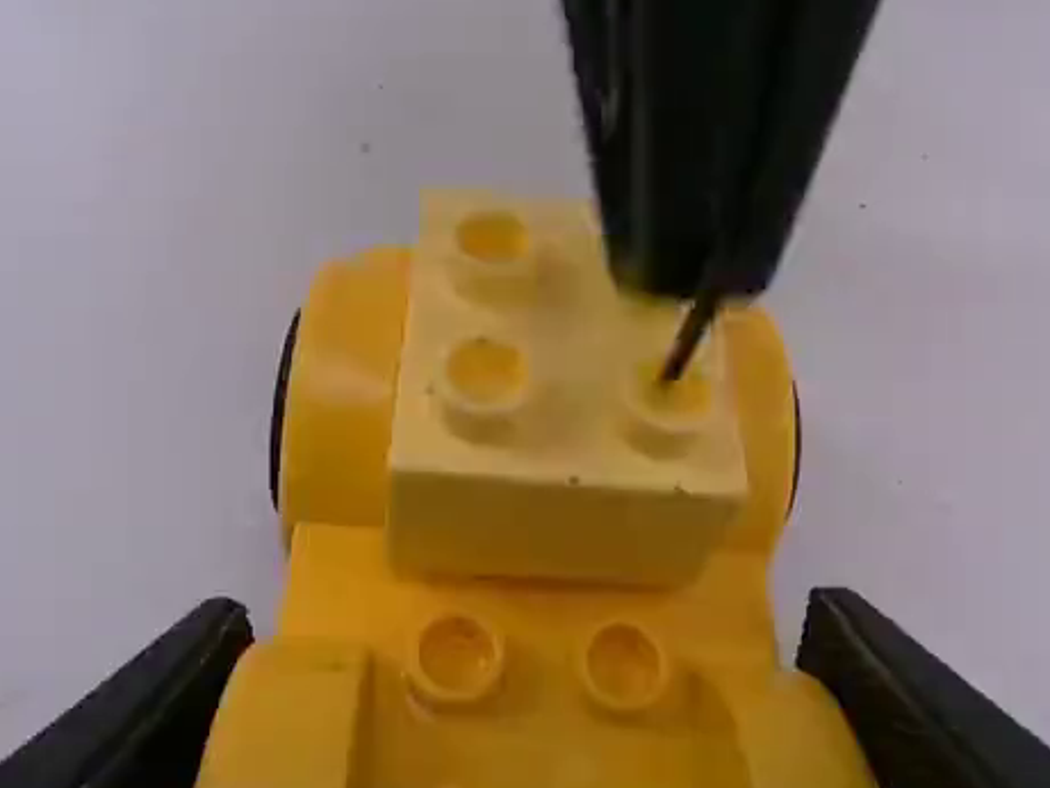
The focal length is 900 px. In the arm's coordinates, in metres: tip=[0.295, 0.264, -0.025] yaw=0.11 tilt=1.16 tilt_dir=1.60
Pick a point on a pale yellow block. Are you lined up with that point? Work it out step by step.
Pale yellow block: at (563, 499)
Going straight down, the gripper lands at: (537, 645)
Offset right in the picture ≈ -0.003 m
Offset up in the picture ≈ 0.004 m
Picture right, in the arm's axes = (cos(yaw), sin(yaw)) = (cos(0.11), sin(0.11)) = (0.994, 0.110)
Picture up, in the arm's axes = (-sin(yaw), cos(yaw)) = (-0.110, 0.994)
Move = offset right × picture right + offset up × picture up = -0.003 × (0.994, 0.110) + 0.004 × (-0.110, 0.994) = (-0.003, 0.004) m
Goal = tip + move = (0.295, 0.264) + (-0.003, 0.004) = (0.292, 0.268) m
Distance to move = √((-0.003)² + 0.004²) = 0.005 m
Lined up (within 0.02 m)? 0.005 < 0.02, so yes
